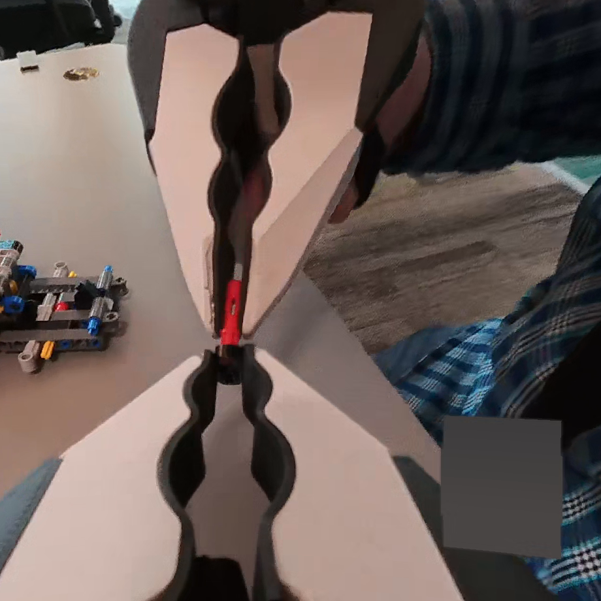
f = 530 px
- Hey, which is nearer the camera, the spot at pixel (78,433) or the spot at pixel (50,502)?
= spot at pixel (50,502)
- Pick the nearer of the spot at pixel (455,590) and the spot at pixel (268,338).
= spot at pixel (455,590)
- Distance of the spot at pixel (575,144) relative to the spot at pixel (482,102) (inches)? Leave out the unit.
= 2.8
